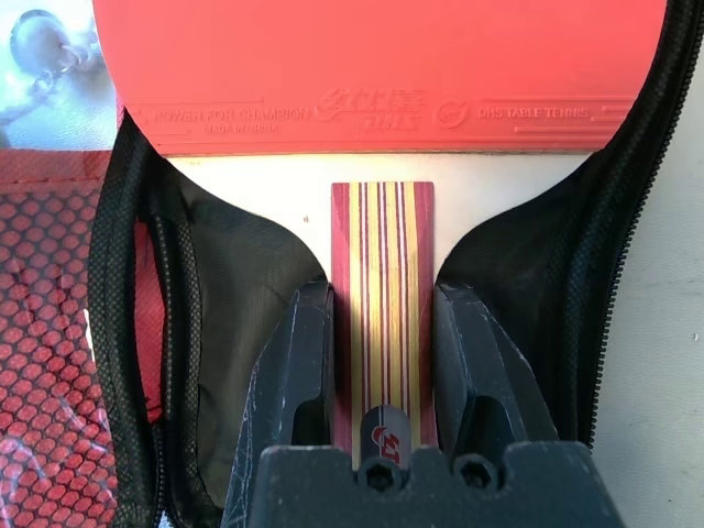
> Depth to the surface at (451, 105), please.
I'd estimate 0.106 m.
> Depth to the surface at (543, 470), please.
I'd estimate 0.059 m.
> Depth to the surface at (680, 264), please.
I'd estimate 0.116 m.
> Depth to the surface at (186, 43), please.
I'd estimate 0.106 m.
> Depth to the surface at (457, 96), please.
I'd estimate 0.105 m.
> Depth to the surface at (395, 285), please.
I'd estimate 0.110 m.
